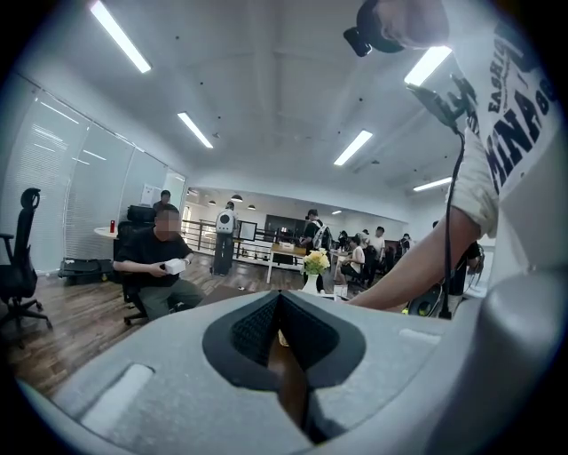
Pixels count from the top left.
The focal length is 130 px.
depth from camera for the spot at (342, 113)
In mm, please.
The camera is 2116 mm from the spot at (342, 113).
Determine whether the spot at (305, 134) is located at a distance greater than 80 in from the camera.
Yes.
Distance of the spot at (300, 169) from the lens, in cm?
Somewhere near 393.7 cm.
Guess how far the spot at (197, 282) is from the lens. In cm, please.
208.4 cm from the camera.
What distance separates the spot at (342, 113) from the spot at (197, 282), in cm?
Close to 428.5 cm.
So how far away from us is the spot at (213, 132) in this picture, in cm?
Approximately 316.3 cm.
